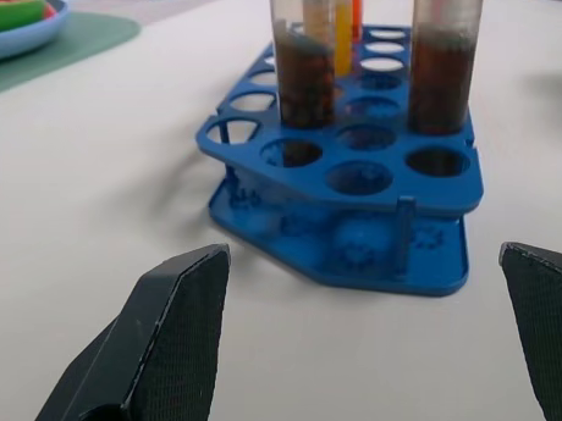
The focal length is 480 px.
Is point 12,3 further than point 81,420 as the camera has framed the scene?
Yes

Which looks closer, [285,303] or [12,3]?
[285,303]

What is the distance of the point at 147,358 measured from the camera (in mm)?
64

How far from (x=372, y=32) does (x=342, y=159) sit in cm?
19.3

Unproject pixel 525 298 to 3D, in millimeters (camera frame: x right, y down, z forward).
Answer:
(48, 17, 90)

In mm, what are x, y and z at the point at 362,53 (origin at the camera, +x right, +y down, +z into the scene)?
(55, -106, 323)

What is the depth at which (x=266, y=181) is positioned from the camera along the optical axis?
204 millimetres

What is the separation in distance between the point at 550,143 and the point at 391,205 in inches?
7.15

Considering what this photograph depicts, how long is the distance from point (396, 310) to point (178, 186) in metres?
0.15

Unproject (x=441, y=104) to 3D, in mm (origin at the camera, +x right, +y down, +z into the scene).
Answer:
(72, -48, 212)

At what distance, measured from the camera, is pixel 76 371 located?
0.215 feet

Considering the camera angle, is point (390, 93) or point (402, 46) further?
point (402, 46)

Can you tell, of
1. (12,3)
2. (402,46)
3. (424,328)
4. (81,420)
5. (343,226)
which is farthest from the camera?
(12,3)

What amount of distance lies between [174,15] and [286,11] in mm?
458

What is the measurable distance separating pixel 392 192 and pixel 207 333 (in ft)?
0.37

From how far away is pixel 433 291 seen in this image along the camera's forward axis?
0.644ft

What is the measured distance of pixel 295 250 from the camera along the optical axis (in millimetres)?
219

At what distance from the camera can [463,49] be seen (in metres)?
0.20

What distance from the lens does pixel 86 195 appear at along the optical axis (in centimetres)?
28.2

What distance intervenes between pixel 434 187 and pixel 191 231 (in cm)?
12.3

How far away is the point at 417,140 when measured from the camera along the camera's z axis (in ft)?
0.71

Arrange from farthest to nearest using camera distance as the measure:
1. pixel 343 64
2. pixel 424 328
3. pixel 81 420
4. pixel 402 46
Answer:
pixel 402 46 > pixel 343 64 > pixel 424 328 > pixel 81 420

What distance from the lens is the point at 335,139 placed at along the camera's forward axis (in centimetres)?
22.3
